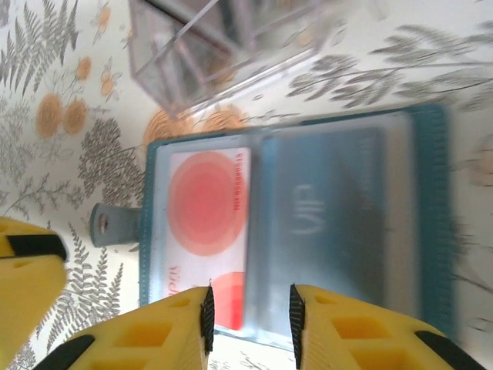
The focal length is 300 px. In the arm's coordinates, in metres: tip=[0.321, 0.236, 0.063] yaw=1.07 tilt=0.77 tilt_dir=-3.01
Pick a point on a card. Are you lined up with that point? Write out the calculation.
Card: at (206, 227)
Going straight down, the gripper lands at: (296, 281)
Error right in the image ≈ -0.047 m
Error up in the image ≈ 0.024 m
Image right, in the arm's axes = (cos(yaw), sin(yaw)) = (cos(1.07), sin(1.07)) = (0.480, 0.877)
Image up, in the arm's axes = (-sin(yaw), cos(yaw)) = (-0.877, 0.480)
Move = error right · image right + error up · image up = -0.047 · (0.480, 0.877) + 0.024 · (-0.877, 0.480) = (-0.044, -0.030) m
Goal = tip + move = (0.321, 0.236) + (-0.044, -0.030) = (0.277, 0.206) m
Distance to move = √((-0.044)² + (-0.030)²) = 0.053 m
Lined up (within 0.02 m)? 0.053 ≥ 0.02, so no
